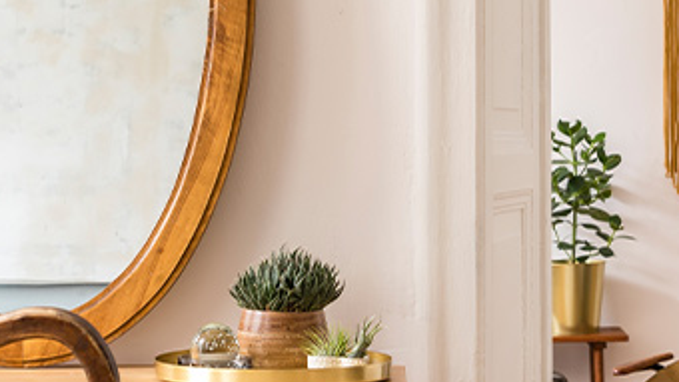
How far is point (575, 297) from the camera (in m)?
4.703
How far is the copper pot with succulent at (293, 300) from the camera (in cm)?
219.5
